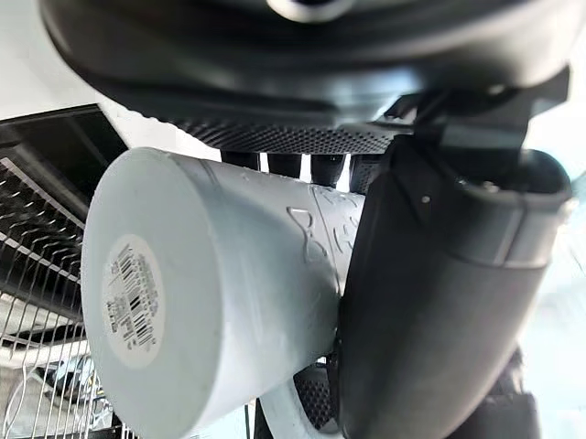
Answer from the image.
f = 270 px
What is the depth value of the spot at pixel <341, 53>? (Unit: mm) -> 41
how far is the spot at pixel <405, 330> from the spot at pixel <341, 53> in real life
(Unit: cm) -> 5.1
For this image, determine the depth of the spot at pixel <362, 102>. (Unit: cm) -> 4.9
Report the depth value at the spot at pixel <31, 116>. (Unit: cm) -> 22.9
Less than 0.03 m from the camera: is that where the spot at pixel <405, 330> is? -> Nope
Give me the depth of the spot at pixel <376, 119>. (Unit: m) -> 0.054
